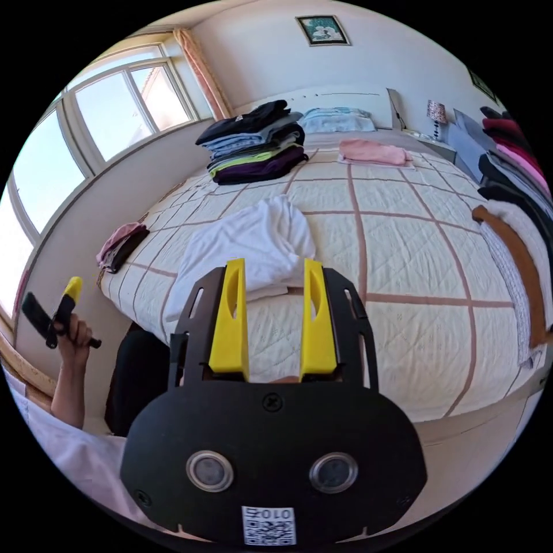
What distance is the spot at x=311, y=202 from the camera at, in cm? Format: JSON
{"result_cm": 32.6}

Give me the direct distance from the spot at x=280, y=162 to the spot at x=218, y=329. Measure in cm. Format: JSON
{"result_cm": 57.7}

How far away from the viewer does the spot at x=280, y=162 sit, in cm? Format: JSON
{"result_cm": 45.8}

